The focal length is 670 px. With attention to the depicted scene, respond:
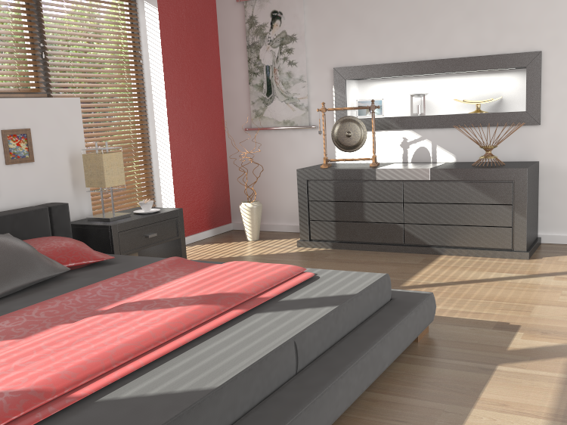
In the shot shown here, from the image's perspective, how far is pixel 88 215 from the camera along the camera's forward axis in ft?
14.8

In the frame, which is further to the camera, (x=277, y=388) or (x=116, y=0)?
(x=116, y=0)

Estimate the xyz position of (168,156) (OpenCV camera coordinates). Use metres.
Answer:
(-0.92, -0.44, 5.42)

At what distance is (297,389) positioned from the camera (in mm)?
2082

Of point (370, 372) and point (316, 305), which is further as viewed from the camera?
point (316, 305)

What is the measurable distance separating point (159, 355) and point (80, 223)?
2.36 metres

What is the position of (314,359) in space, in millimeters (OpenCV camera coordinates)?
(108, 518, 2341)

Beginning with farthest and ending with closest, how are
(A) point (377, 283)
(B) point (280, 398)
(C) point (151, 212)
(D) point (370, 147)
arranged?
(D) point (370, 147) > (C) point (151, 212) > (A) point (377, 283) > (B) point (280, 398)

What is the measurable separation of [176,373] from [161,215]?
261 centimetres

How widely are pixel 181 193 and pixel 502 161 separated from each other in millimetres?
2542

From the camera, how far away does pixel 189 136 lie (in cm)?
562

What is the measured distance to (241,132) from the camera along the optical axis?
600 cm

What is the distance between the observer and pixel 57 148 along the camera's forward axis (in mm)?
4276

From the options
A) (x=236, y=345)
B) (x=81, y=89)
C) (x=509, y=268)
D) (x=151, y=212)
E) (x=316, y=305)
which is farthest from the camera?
(x=81, y=89)

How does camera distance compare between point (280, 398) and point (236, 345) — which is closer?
point (280, 398)

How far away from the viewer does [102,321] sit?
233 cm

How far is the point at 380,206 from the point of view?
4.86 m

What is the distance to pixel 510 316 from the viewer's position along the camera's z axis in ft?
10.7

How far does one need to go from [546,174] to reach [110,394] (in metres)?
3.88

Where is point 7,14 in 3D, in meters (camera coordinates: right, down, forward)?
(-1.72, -1.23, 4.28)

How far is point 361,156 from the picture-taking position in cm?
547

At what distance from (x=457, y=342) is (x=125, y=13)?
3.73 meters

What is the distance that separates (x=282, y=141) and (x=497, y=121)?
5.97 feet
